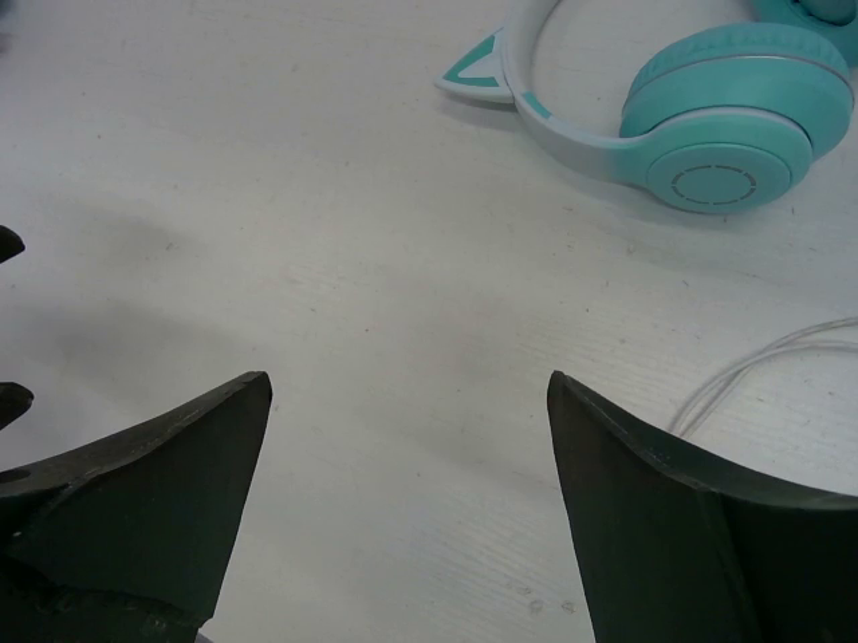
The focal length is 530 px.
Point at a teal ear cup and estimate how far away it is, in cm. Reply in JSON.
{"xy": [764, 93], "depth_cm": 19.7}
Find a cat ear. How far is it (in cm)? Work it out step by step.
Pixel: (475, 77)
Endpoints: (440, 77), (502, 67)
Span in the image = sqrt((502 - 440)^2 + (77 - 67)^2) = 63 px
Actual span ≈ 3.6 cm
Distance = focal length * actual span / span in the image = 530 * 3.6 / 63 = 30.3 cm
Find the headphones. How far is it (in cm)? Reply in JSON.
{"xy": [733, 107], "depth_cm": 20.2}
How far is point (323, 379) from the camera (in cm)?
30.8
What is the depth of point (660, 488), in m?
0.083
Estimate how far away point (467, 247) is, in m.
0.300
